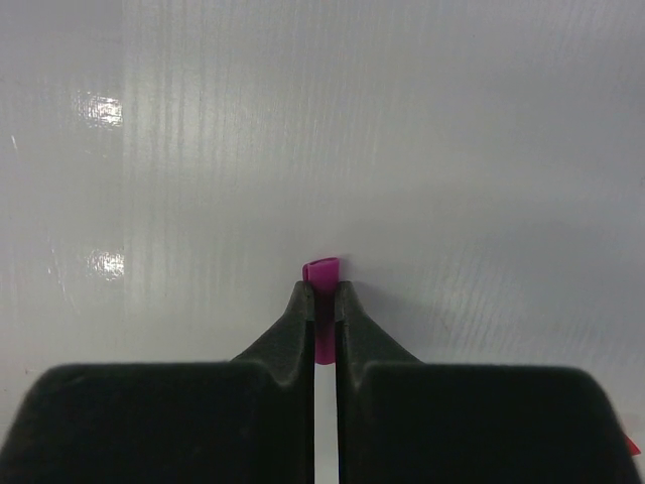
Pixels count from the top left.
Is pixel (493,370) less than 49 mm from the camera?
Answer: yes
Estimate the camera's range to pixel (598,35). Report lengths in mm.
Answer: about 122 mm
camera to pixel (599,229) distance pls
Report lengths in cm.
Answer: about 13.9 cm
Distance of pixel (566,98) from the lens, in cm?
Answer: about 12.8 cm
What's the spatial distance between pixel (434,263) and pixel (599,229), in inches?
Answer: about 2.3 in
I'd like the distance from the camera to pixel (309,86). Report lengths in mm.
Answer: about 134 mm
